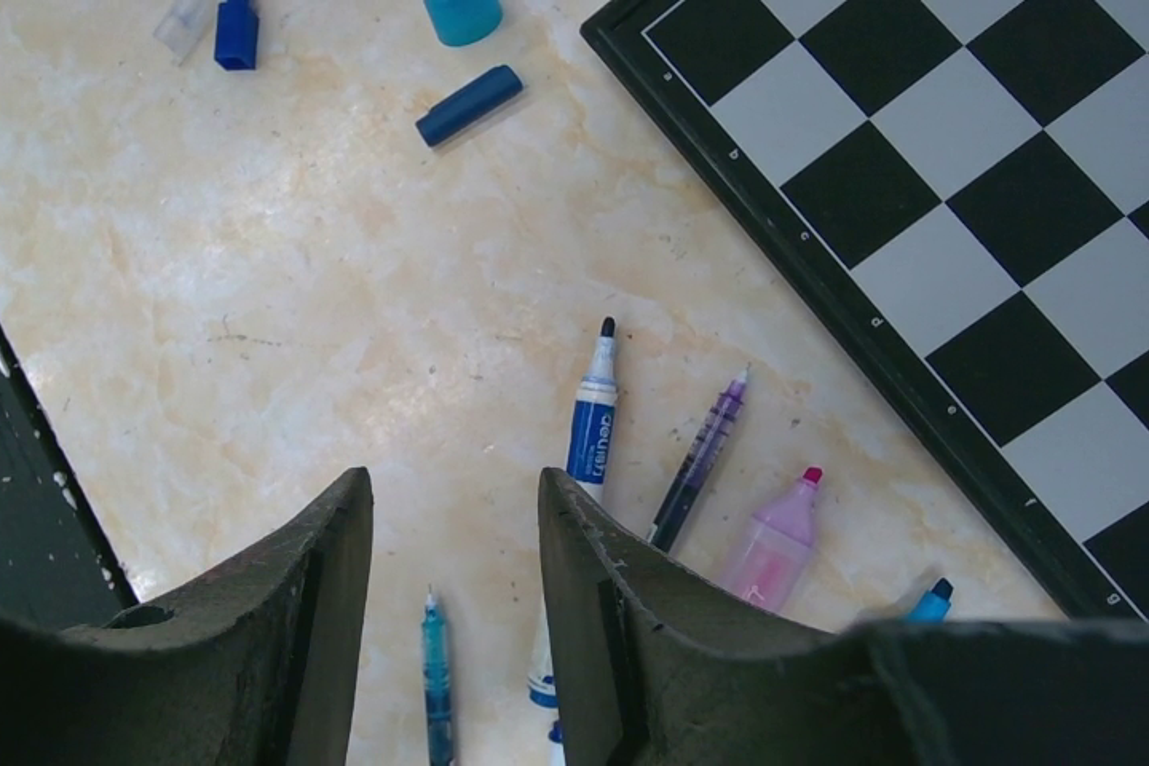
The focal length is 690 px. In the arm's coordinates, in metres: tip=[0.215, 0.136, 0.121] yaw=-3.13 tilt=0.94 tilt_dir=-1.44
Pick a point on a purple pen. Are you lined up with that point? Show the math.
Purple pen: pixel (696, 466)
Spot straight below the gripper: (509, 462)
Error right in the image ~ 0.066 m
Error up in the image ~ -0.001 m
Image right, in the arm's axes = (cos(yaw), sin(yaw)) = (cos(-3.13), sin(-3.13)) = (-1.000, -0.012)
Image up, in the arm's axes = (-sin(yaw), cos(yaw)) = (0.012, -1.000)
Move = error right * image right + error up * image up = 0.066 * (-1.000, -0.012) + (-0.001) * (0.012, -1.000) = (-0.066, 0.000) m
Goal = tip + move = (0.215, 0.136) + (-0.066, 0.000) = (0.149, 0.136) m
Distance to move = sqrt((-0.066)**2 + 0.000**2) = 0.066 m
Lined up (within 0.02 m)? 0.066 >= 0.02, so no
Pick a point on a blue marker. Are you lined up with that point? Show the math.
Blue marker: pixel (932, 602)
Spot straight below the gripper: (509, 462)
Error right in the image ~ 0.140 m
Error up in the image ~ -0.044 m
Image right, in the arm's axes = (cos(yaw), sin(yaw)) = (cos(-3.13), sin(-3.13)) = (-1.000, -0.012)
Image up, in the arm's axes = (-sin(yaw), cos(yaw)) = (0.012, -1.000)
Move = error right * image right + error up * image up = 0.140 * (-1.000, -0.012) + (-0.044) * (0.012, -1.000) = (-0.141, 0.042) m
Goal = tip + move = (0.215, 0.136) + (-0.141, 0.042) = (0.074, 0.178) m
Distance to move = sqrt((-0.141)**2 + 0.042**2) = 0.147 m
Lined up (within 0.02 m)? 0.147 >= 0.02, so no
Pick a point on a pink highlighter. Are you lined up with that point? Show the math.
Pink highlighter: pixel (768, 559)
Spot straight below the gripper: (509, 462)
Error right in the image ~ 0.089 m
Error up in the image ~ -0.031 m
Image right, in the arm's axes = (cos(yaw), sin(yaw)) = (cos(-3.13), sin(-3.13)) = (-1.000, -0.012)
Image up, in the arm's axes = (-sin(yaw), cos(yaw)) = (0.012, -1.000)
Move = error right * image right + error up * image up = 0.089 * (-1.000, -0.012) + (-0.031) * (0.012, -1.000) = (-0.089, 0.030) m
Goal = tip + move = (0.215, 0.136) + (-0.089, 0.030) = (0.126, 0.166) m
Distance to move = sqrt((-0.089)**2 + 0.030**2) = 0.094 m
Lined up (within 0.02 m)? 0.094 >= 0.02, so no
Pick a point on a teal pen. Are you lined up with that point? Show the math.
Teal pen: pixel (433, 621)
Spot straight below the gripper: (509, 462)
Error right in the image ~ -0.028 m
Error up in the image ~ -0.059 m
Image right, in the arm's axes = (cos(yaw), sin(yaw)) = (cos(-3.13), sin(-3.13)) = (-1.000, -0.012)
Image up, in the arm's axes = (-sin(yaw), cos(yaw)) = (0.012, -1.000)
Move = error right * image right + error up * image up = -0.028 * (-1.000, -0.012) + (-0.059) * (0.012, -1.000) = (0.027, 0.059) m
Goal = tip + move = (0.215, 0.136) + (0.027, 0.059) = (0.242, 0.195) m
Distance to move = sqrt(0.027**2 + 0.059**2) = 0.065 m
Lined up (within 0.02 m)? 0.065 >= 0.02, so no
